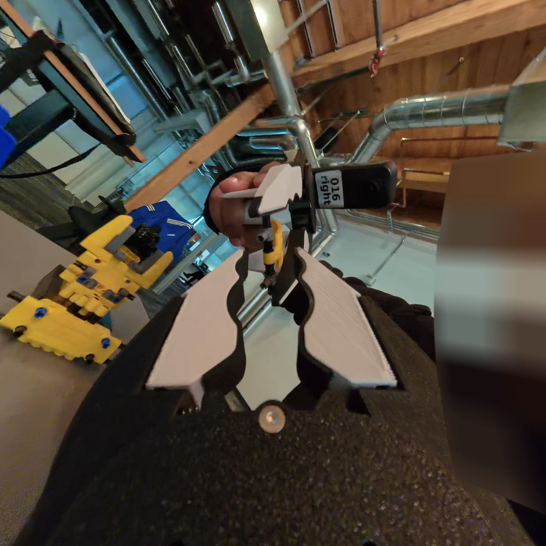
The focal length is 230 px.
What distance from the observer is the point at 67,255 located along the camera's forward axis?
347 mm

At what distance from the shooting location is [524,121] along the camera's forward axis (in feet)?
4.188

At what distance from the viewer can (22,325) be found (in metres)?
0.157

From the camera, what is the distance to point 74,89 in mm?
1023

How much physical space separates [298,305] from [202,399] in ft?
1.250

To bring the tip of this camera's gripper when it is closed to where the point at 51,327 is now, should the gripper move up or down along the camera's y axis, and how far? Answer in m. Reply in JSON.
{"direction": "down", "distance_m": 0.054}

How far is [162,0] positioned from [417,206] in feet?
14.260

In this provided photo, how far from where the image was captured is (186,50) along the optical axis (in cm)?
340.7

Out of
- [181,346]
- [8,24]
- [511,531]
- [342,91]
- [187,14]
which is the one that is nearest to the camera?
[511,531]

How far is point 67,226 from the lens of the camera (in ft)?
6.875

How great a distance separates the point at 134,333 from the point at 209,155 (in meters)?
2.713

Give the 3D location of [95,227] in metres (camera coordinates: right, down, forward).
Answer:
(-1.304, -0.333, 1.682)

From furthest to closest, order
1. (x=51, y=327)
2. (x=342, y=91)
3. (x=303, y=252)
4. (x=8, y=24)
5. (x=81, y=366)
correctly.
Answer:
(x=342, y=91) → (x=8, y=24) → (x=81, y=366) → (x=51, y=327) → (x=303, y=252)

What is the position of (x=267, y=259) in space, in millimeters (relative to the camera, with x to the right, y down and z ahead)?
(-4, -9, 149)

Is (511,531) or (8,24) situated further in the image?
(8,24)

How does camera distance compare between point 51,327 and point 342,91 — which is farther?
point 342,91

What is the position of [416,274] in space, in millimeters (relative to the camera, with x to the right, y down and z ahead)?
(1670, 15, 2666)

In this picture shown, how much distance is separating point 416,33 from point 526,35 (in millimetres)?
694

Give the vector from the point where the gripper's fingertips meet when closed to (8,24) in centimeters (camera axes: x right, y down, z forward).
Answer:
(-103.0, -95.6, 74.1)

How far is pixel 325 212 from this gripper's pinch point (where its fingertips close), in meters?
3.136

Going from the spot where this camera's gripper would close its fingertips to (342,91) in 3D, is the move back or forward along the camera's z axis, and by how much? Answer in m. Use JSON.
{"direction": "forward", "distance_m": 2.577}

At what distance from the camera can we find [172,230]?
214.7 centimetres

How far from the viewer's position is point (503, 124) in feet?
4.411

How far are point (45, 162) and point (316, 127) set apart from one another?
5.596m

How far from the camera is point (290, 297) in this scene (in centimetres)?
42.5

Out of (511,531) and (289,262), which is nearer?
(511,531)

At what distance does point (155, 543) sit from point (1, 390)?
16.7 cm
